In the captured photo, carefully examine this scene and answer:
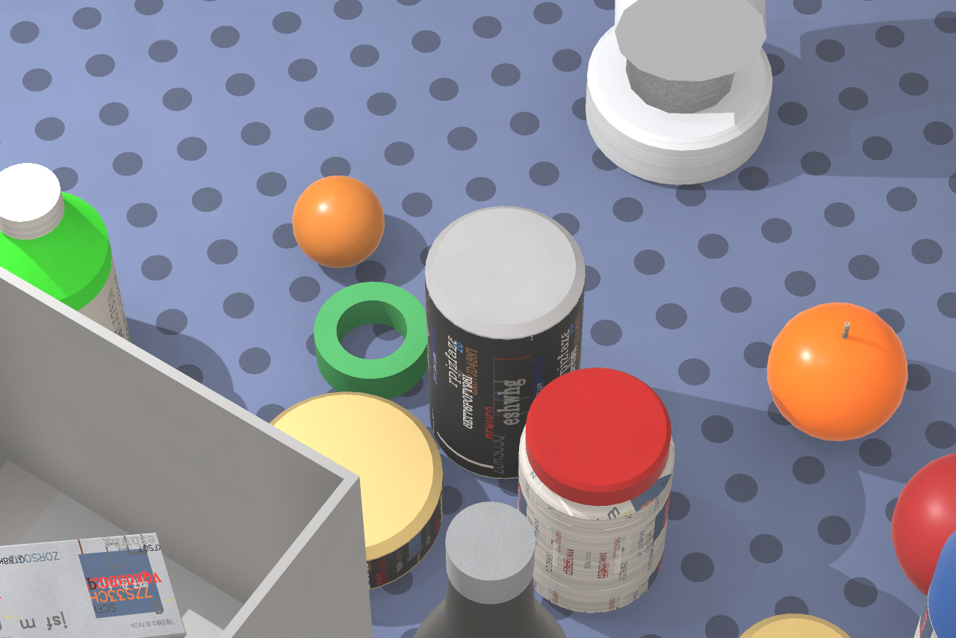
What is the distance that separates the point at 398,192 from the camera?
4.015ft

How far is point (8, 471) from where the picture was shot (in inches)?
44.75

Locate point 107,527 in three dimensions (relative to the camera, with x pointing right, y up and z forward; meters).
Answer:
(-0.162, -0.091, 1.121)

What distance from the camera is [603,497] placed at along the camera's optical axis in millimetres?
1016

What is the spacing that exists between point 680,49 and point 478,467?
20.8 centimetres

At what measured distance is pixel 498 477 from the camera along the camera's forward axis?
1.131 meters

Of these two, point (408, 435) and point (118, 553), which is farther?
point (408, 435)

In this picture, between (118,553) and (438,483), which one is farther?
(438,483)

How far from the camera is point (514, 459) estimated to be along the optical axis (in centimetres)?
111.8

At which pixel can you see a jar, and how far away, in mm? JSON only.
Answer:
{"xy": [596, 488], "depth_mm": 1012}

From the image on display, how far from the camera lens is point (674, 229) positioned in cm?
121.1

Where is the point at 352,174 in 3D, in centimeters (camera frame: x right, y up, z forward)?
(-6.0, 6.9, 123.0)

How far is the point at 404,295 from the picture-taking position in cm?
116.8

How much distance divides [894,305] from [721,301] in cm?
8.0

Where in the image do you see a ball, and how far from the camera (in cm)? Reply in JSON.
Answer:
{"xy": [338, 221], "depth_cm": 116.7}

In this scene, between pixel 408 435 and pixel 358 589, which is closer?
pixel 358 589

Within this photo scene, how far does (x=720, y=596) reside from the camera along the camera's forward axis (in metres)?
1.105

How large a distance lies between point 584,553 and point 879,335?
0.171 meters

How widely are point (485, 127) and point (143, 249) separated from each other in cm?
17.6
